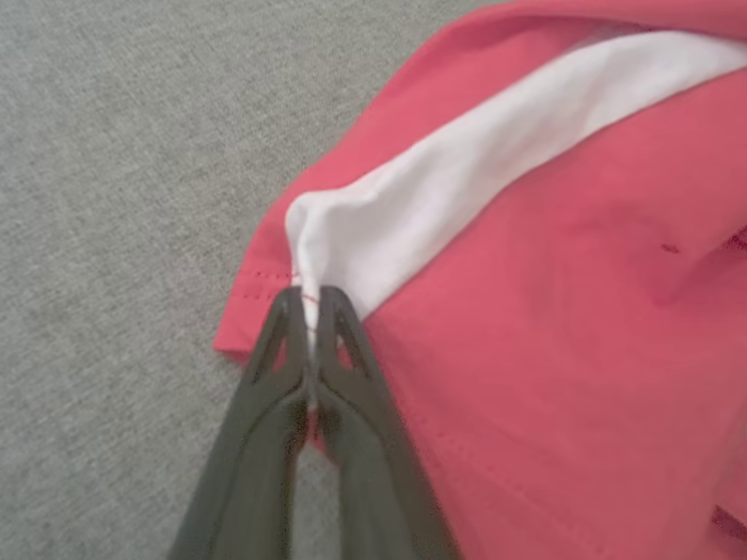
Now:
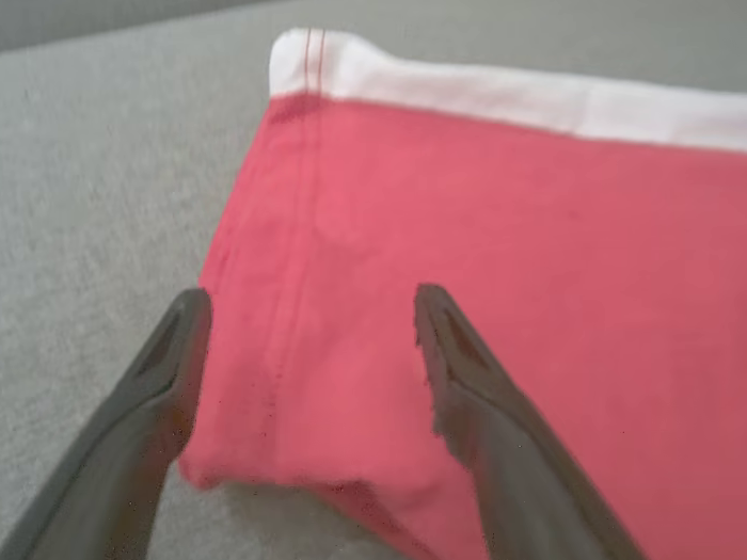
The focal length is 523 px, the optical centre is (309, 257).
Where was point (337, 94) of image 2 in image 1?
moved
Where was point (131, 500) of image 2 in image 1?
on the gripper
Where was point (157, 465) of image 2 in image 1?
on the gripper
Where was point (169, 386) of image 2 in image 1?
on the gripper
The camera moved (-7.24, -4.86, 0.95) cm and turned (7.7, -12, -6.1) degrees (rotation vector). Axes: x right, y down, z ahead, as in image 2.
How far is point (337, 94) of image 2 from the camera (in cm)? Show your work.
In image 1: it moved, so can't triangulate
Estimated depth ≈ 17.9 cm
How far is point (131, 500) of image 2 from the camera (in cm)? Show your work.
In image 1: it moves with the camera, so can't triangulate
Estimated depth ≈ 6.8 cm
